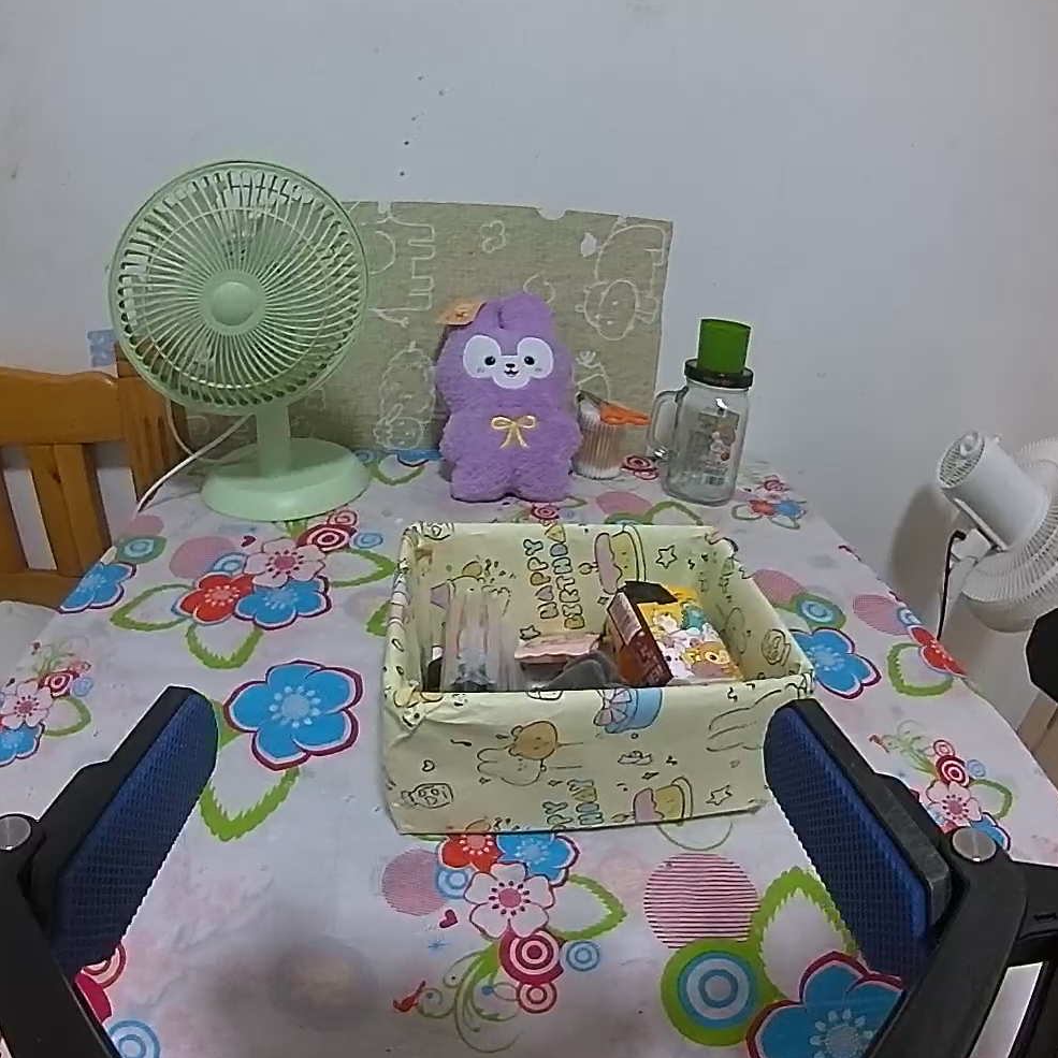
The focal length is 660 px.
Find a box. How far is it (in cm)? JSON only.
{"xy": [542, 759], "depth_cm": 26.9}
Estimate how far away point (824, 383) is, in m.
0.769
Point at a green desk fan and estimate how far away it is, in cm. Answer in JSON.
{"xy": [238, 275], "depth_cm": 45.7}
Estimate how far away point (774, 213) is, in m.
0.674
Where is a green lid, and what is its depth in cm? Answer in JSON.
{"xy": [722, 352], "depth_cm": 60.8}
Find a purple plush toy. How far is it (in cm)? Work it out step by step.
Position in the image: (512, 435)
Edge pixels: (447, 404), (571, 394)
Span in the image = sqrt((571 - 447)^2 + (404 - 394)^2) = 124 px
Actual span: about 12.5 cm
Depth = focal length * actual span / span in the image = 660 * 12.5 / 124 = 66.5 cm
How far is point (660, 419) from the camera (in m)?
0.707
